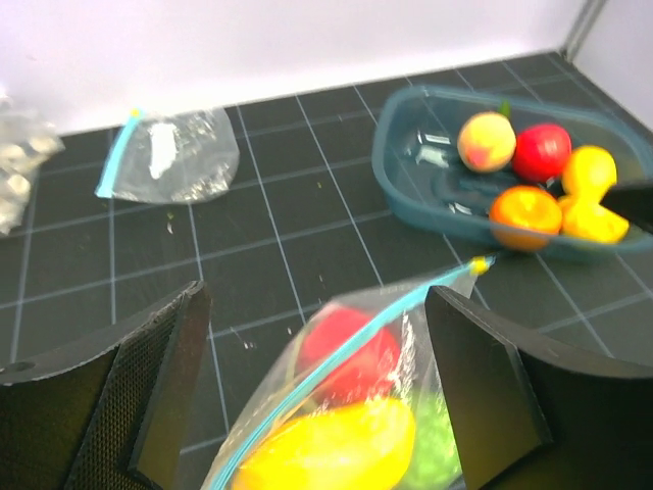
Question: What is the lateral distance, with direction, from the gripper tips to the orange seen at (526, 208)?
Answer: Right 249mm

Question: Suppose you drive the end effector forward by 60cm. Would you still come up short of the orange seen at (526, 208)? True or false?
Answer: False

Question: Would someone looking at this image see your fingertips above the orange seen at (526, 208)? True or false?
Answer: False

